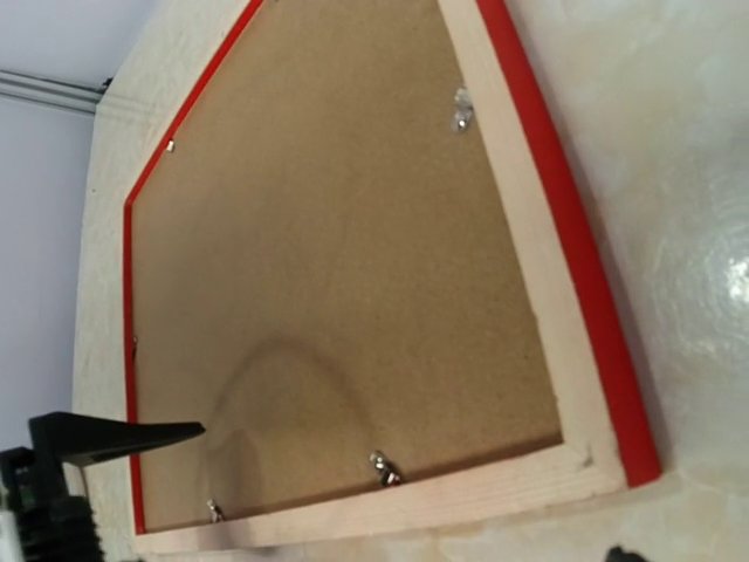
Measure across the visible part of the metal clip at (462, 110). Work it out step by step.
True span ≈ 1.6 cm
Opposite edges: (461, 132), (465, 88)
Span in the image = √((465 - 461)² + (132 - 88)²) = 44 px
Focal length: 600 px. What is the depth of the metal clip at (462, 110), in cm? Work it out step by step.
Distance from the camera = focal length · true span / span in the image = 600 · 1.6 / 44 = 21.8 cm
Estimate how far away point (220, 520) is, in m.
0.335
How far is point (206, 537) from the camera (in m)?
0.340
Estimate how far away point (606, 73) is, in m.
0.173
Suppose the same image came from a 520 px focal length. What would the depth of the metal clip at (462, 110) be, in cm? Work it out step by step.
Distance from the camera = focal length · true span / span in the image = 520 · 1.6 / 44 = 18.9 cm
